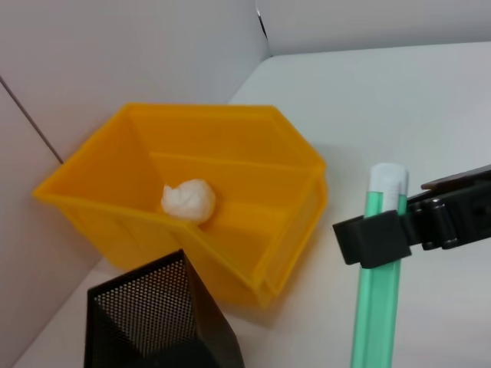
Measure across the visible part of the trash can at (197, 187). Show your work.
Actual size ≈ 23.7 cm
Opposite edges: (79, 149), (315, 226)
Apparent size = √((315 - 79)² + (226 - 149)²) = 248 px
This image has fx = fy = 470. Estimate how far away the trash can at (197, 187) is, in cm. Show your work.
Distance from the camera = focal length · actual size / apparent size = 470 · 23.7 / 248 = 44.9 cm
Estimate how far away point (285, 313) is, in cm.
38.6
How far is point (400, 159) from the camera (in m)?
0.474
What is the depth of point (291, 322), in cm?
37.8
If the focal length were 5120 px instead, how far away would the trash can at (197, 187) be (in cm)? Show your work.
Distance from the camera = focal length · actual size / apparent size = 5120 · 23.7 / 248 = 489.3 cm
